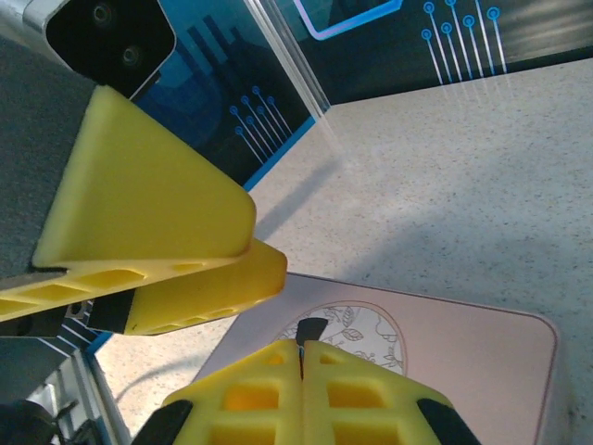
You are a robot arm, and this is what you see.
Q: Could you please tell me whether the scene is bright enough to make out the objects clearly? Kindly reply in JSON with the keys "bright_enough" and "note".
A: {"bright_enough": true, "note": "The scene is lit well enough to see the objects, with some soft shadows on the speckled surface."}
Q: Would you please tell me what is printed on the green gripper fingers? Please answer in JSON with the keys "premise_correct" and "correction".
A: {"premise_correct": false, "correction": "The gripper fingers are yellow rather than green, and no printing is visible on them."}
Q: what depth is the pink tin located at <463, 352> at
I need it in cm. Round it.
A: Somewhere near 20 centimeters.
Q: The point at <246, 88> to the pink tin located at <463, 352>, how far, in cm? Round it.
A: My estimate is 73 centimeters.
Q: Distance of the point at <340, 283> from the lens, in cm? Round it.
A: Its depth is about 30 centimeters.
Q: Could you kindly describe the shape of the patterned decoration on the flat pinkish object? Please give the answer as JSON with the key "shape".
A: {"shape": "round"}
